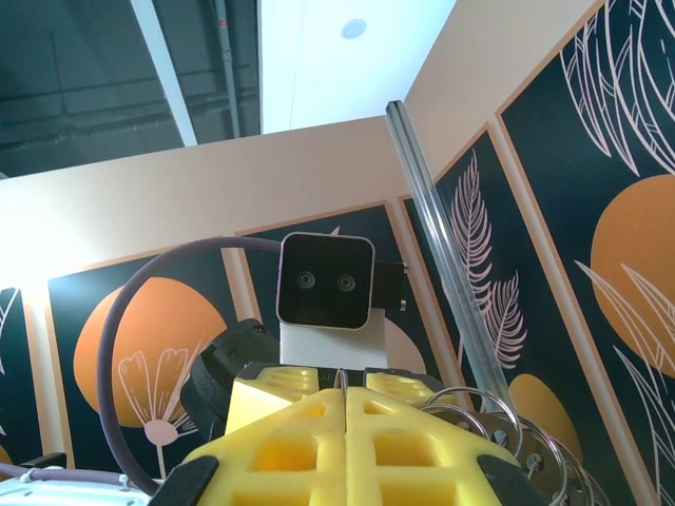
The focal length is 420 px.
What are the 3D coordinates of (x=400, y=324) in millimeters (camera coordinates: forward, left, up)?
(830, -125, -133)

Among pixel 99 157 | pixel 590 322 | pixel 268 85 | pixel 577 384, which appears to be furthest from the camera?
pixel 99 157

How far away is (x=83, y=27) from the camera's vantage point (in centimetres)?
222.9

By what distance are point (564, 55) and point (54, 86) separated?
112.27 inches

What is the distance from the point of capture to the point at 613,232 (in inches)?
19.56

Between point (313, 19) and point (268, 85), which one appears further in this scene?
point (268, 85)

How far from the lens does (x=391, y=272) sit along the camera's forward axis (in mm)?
191

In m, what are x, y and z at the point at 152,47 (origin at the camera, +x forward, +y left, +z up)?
(1.877, 0.840, 0.953)

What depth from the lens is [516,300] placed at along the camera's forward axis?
0.71 m

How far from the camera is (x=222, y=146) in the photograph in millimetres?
845

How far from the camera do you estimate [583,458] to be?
639mm

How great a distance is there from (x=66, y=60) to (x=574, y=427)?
2904 millimetres

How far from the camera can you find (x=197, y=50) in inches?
94.46

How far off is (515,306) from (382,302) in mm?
601

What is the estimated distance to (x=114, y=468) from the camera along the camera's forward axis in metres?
0.69

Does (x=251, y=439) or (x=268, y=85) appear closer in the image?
(x=251, y=439)

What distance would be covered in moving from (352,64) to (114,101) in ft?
4.99

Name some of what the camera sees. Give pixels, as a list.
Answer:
- keyring [345,377]
